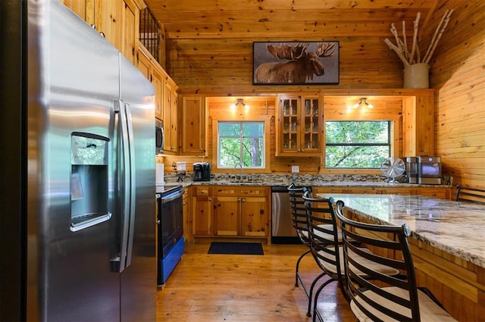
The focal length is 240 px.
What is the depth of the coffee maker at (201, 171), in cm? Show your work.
Opposite edges: (201, 162), (201, 181)
Physical span ~ 30.2 cm
Span in pixels = 181 - 162 = 19 px
Distance from the camera = focal length * physical span / span in pixels = 240 * 30.2 / 19 = 381.5 cm
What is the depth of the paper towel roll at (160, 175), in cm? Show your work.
Opposite edges: (160, 162), (160, 185)
Physical span ~ 28.8 cm
Span in pixels = 185 - 162 = 23 px
Distance from the camera = focal length * physical span / span in pixels = 240 * 28.8 / 23 = 300.5 cm
